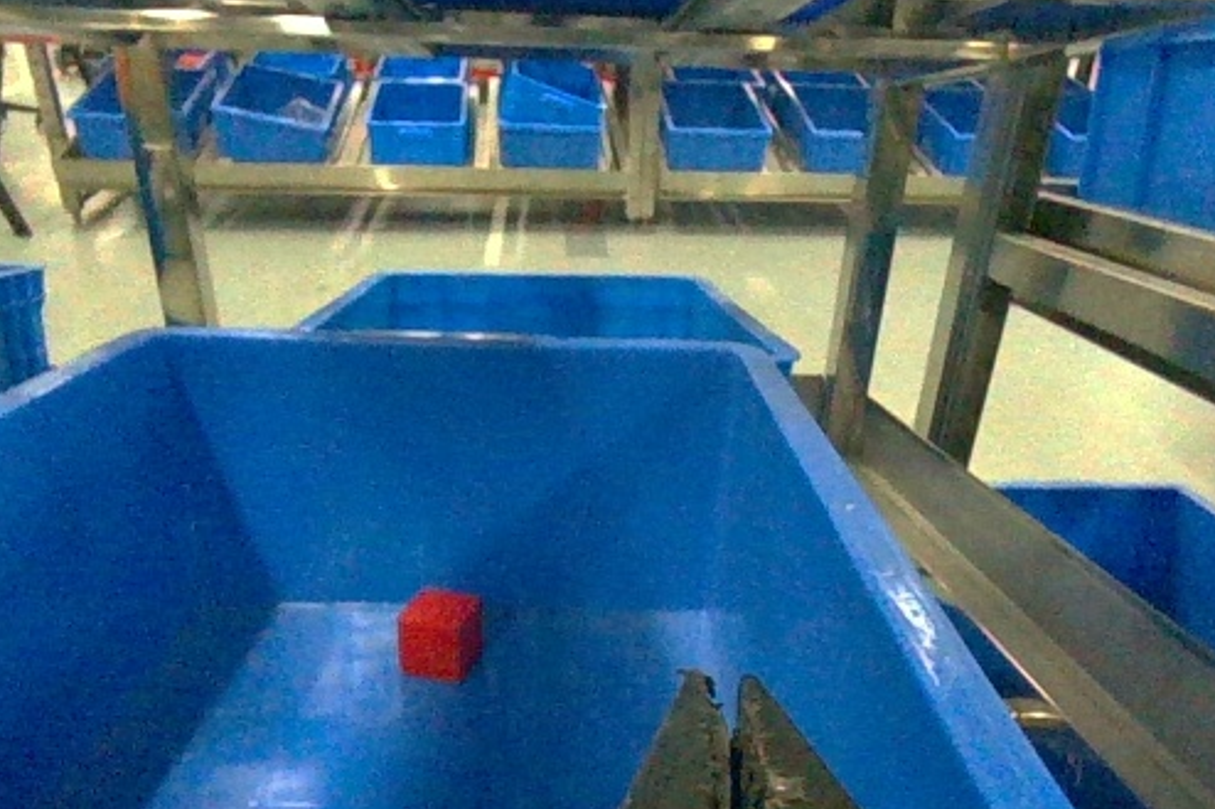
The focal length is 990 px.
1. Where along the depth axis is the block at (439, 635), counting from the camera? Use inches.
I'd say 21 inches.
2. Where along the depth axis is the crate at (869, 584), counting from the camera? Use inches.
I'd say 11 inches.
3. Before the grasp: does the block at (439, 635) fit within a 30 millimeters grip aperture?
No.
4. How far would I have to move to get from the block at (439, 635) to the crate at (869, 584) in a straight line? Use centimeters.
I get 30 centimeters.
